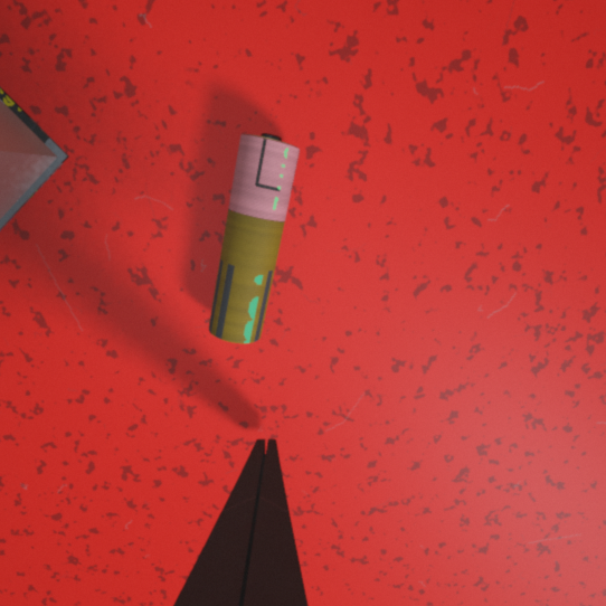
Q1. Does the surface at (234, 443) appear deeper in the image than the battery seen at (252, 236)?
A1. Yes

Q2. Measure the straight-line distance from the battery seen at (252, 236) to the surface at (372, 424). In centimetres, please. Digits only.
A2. 7.1

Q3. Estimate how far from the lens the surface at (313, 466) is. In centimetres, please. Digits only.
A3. 13.1

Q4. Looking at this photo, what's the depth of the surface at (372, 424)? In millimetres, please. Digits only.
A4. 127

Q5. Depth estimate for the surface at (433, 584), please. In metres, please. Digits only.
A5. 0.147

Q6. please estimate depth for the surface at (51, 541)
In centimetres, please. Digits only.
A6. 13.8

